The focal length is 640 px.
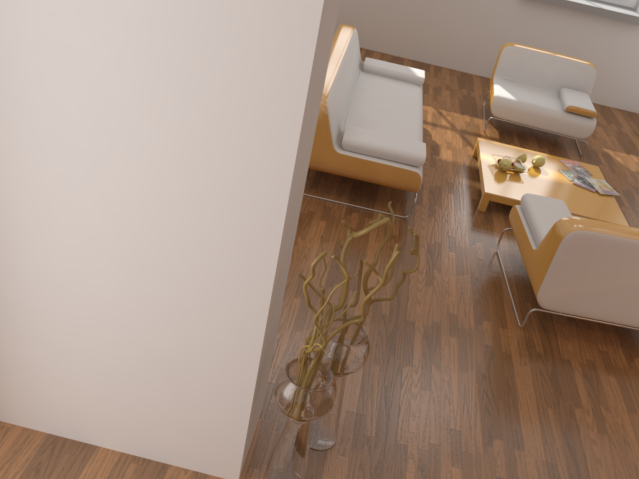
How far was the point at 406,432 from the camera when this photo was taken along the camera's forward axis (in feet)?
8.48

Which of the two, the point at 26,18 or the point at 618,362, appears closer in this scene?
the point at 26,18

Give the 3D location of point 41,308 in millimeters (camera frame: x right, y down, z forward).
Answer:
(-858, 213, 1986)

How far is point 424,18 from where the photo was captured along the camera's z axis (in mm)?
7020

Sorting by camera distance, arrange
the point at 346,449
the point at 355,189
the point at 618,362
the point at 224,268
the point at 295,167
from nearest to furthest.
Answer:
the point at 295,167 → the point at 224,268 → the point at 346,449 → the point at 618,362 → the point at 355,189

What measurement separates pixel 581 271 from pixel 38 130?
2.47m

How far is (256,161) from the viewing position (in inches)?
63.2

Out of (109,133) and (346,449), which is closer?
(109,133)

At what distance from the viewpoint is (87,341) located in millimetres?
2026

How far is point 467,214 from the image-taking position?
4295 millimetres

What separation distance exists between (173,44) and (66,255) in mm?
739

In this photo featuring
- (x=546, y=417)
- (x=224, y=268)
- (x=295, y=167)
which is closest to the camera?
(x=295, y=167)

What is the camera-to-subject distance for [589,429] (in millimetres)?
2783

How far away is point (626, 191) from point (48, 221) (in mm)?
4683

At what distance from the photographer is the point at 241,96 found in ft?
4.99

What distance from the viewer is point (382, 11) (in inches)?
278

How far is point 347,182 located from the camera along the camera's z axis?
4.37 m

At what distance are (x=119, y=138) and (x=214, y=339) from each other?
67cm

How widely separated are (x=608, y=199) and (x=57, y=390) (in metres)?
3.89

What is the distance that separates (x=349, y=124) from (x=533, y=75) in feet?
8.35

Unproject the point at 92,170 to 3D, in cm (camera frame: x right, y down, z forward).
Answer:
(-60, -18, 170)

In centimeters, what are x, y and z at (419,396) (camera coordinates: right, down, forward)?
(44, 68, 277)

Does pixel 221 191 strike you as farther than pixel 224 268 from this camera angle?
No
